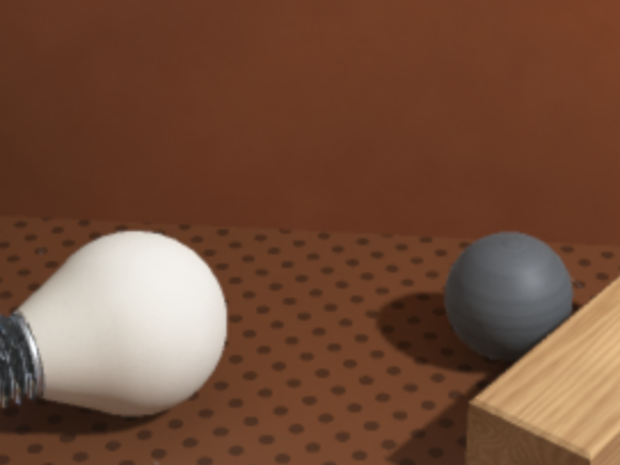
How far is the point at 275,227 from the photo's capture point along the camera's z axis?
578 mm

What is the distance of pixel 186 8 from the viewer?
53.6cm

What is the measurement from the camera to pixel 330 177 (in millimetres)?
564

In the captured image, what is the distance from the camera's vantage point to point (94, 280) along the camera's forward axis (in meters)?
0.461

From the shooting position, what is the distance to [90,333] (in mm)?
457
